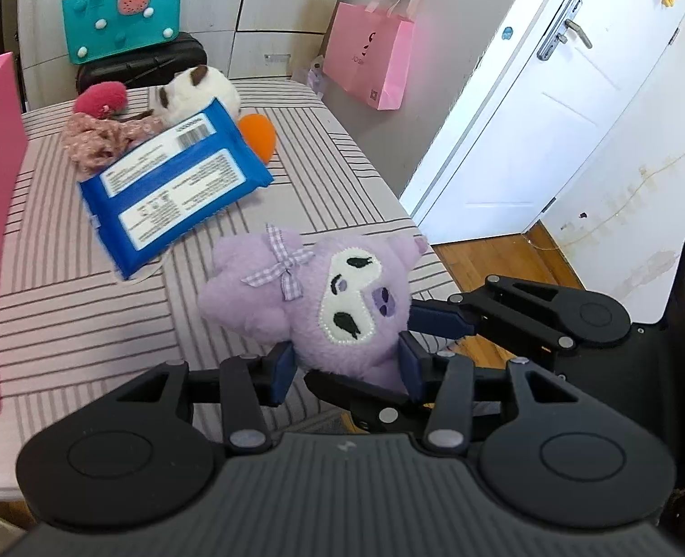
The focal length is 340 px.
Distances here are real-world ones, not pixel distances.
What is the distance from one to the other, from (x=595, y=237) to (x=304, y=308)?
5.416 feet

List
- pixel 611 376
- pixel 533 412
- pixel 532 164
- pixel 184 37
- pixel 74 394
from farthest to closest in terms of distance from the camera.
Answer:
pixel 532 164 > pixel 184 37 > pixel 74 394 > pixel 611 376 > pixel 533 412

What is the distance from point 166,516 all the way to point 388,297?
0.133 meters

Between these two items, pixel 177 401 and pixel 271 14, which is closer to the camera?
pixel 177 401

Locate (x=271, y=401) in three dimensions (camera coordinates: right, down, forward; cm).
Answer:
(-2.3, 3.9, 10.1)

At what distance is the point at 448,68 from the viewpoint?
0.665 meters

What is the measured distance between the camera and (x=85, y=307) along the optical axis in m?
0.177

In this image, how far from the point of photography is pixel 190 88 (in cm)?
23.5

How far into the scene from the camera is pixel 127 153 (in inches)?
7.73

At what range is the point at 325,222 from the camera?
0.287 m

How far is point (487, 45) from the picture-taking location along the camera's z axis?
0.558 m

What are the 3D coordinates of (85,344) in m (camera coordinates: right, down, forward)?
(-0.162, 0.044, 0.165)

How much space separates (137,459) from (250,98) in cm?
41.2

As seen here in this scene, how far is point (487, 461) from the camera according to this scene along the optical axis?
5.3 cm

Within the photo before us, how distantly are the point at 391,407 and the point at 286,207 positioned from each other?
0.206 m

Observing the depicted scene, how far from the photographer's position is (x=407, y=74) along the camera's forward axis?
0.766 metres

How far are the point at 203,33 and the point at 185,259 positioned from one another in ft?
3.216

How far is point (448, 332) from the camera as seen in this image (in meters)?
0.167

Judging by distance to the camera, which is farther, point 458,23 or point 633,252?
point 633,252

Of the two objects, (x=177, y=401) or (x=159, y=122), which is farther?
(x=159, y=122)

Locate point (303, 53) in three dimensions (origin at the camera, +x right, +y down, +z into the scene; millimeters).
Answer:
(-146, -824, 1035)

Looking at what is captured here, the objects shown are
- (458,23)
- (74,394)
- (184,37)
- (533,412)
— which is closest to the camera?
(533,412)

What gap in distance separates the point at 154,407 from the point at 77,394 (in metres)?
0.146
